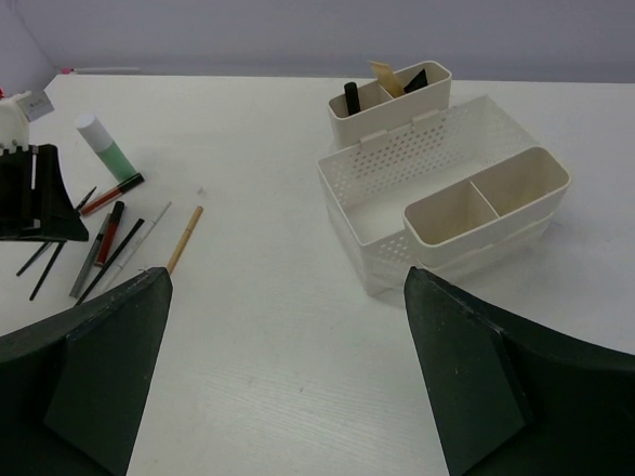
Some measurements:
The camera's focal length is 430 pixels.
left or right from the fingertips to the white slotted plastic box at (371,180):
right
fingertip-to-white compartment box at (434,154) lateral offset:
right by 17.1 cm
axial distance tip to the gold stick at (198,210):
29.9 cm
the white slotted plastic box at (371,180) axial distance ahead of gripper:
27.4 cm
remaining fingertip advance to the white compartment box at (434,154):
29.7 cm
